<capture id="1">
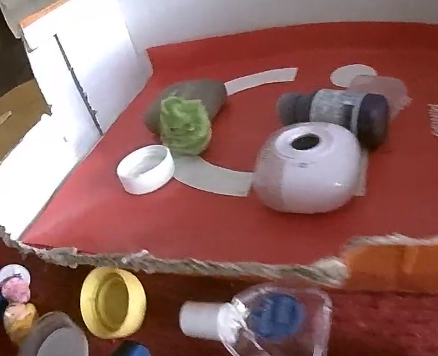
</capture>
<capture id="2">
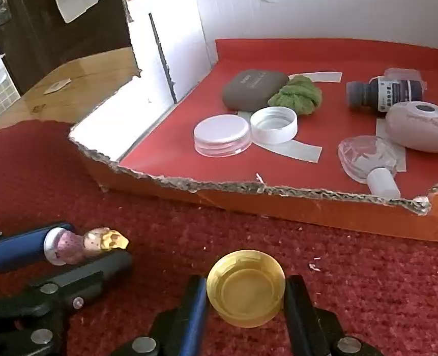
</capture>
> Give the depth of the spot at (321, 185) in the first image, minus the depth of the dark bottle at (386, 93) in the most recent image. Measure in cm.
-6.2
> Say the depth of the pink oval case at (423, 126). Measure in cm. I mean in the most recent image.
16.0
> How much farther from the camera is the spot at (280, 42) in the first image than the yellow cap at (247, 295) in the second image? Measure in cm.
15.6
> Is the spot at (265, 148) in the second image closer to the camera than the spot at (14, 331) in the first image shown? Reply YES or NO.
NO
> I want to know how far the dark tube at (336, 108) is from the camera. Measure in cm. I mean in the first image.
16.9
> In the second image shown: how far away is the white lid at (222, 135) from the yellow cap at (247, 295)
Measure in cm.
11.7
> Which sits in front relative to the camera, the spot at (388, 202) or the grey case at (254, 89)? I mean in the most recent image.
spot at (388, 202)
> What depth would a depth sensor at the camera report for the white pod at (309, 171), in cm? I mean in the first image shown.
13.9
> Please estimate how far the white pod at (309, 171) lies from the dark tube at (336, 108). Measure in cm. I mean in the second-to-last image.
4.9
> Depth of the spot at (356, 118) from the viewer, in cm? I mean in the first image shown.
16.3
